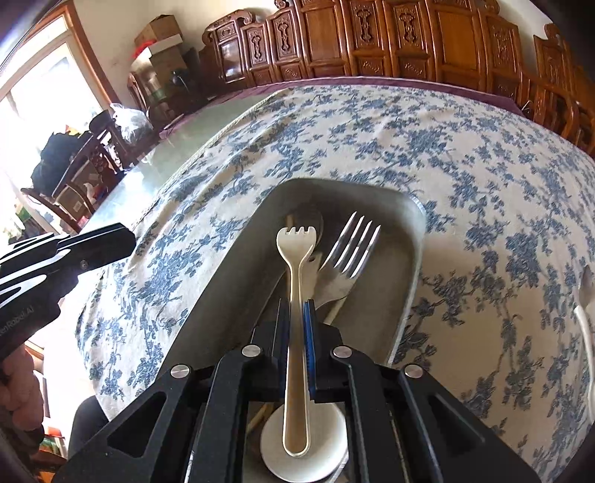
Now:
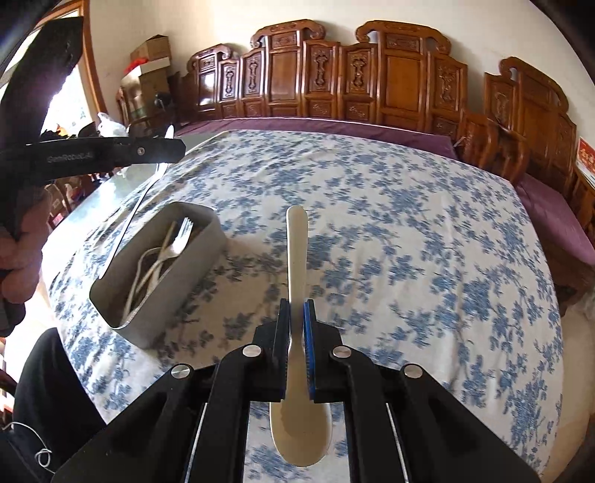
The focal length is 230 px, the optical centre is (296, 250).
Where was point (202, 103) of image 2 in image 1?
[227, 74]
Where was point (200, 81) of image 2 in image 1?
[222, 51]
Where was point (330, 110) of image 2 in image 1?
[383, 68]
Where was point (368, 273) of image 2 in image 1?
[569, 284]
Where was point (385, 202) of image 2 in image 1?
[542, 185]
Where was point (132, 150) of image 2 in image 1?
moved
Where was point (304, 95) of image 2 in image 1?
[351, 52]
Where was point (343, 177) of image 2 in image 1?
[486, 145]
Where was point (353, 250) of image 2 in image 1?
[551, 253]
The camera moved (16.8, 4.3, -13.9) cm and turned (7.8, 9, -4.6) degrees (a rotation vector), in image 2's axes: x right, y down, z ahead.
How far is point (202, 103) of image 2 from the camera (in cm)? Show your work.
Match in image 1: (227, 74)
Lens distortion: too large to triangulate
Depth ≈ 147.4 cm
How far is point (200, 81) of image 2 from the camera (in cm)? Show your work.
Match in image 1: (222, 51)
Lens distortion: too large to triangulate
Depth ≈ 136.4 cm
